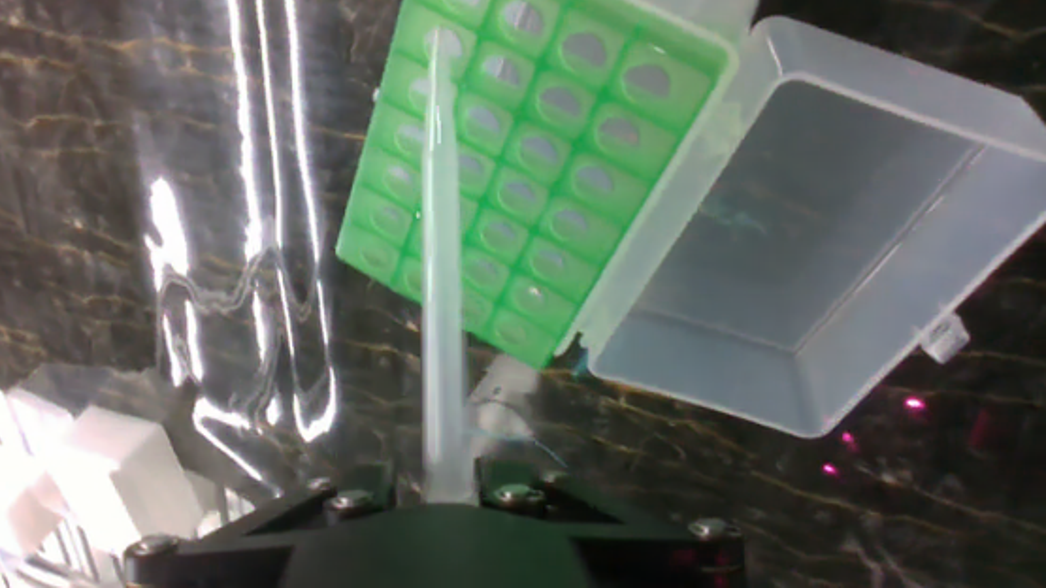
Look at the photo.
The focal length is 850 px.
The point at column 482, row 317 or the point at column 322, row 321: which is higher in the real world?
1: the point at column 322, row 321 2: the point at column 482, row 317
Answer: 2
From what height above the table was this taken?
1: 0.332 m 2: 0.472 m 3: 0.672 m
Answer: 1
